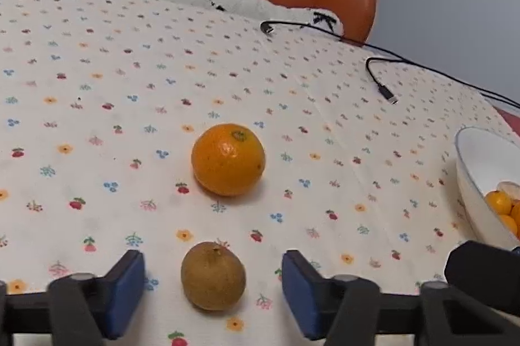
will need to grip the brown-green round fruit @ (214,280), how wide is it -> 2.5 cm
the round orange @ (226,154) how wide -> 3.7 cm
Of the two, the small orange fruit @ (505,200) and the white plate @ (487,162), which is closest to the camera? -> The small orange fruit
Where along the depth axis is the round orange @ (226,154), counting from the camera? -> 20.4 cm
